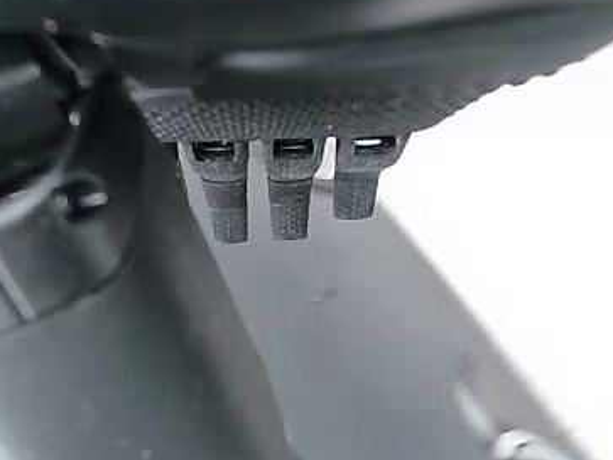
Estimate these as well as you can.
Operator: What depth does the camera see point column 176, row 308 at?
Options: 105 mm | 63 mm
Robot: 63 mm
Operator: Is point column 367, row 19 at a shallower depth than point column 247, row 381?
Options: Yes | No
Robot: Yes
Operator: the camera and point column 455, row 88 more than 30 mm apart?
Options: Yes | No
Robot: Yes
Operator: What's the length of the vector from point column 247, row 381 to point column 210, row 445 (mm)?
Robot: 11 mm.
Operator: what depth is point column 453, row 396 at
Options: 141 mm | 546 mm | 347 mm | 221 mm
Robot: 546 mm
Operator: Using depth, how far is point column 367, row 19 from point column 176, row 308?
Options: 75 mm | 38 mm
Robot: 38 mm
